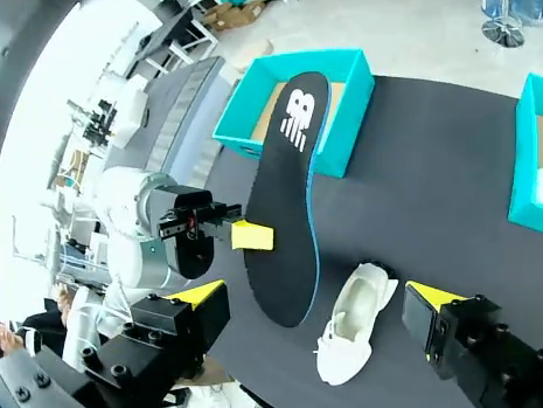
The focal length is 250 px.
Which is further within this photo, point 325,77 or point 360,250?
point 360,250

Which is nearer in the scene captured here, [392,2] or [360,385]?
[360,385]

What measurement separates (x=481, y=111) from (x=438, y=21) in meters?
1.74

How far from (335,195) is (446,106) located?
14.27 inches

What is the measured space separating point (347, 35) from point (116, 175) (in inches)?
85.25

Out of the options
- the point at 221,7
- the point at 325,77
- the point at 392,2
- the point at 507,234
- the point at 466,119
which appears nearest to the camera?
the point at 325,77

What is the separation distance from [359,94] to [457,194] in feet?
1.07

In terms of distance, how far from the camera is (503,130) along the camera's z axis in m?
0.35

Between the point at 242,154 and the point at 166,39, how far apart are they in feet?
9.48

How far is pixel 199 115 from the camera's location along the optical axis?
4.022 feet

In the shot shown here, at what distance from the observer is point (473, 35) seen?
1.04 meters

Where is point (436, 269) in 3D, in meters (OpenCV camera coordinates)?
(0.322, 0.136, 0.397)

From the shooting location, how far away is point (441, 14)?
4.016ft

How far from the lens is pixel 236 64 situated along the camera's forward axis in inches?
63.88

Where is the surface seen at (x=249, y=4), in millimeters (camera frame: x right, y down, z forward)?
(-484, -2856, 2690)

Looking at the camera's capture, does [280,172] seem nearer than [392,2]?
Yes

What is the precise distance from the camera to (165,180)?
33.8 cm

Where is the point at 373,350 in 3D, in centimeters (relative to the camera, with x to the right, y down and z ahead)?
(20.2, 31.9, 42.7)

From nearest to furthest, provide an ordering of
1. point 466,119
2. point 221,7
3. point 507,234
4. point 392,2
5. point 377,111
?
1. point 507,234
2. point 466,119
3. point 377,111
4. point 392,2
5. point 221,7

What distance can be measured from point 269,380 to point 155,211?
1.804ft

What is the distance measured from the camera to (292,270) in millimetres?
229

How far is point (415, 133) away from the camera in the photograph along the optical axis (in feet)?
1.59

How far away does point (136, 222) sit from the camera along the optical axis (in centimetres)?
31.2
